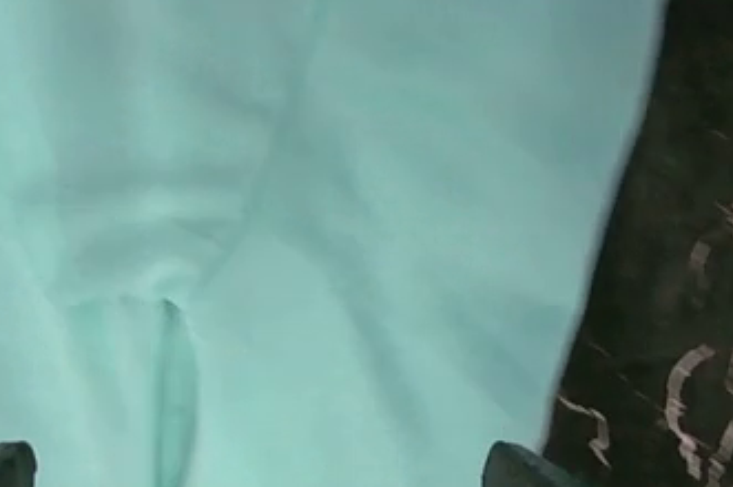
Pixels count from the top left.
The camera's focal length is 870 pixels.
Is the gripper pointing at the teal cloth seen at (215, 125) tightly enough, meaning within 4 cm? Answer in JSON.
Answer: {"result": true}
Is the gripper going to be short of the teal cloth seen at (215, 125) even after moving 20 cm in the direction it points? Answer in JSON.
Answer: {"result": false}
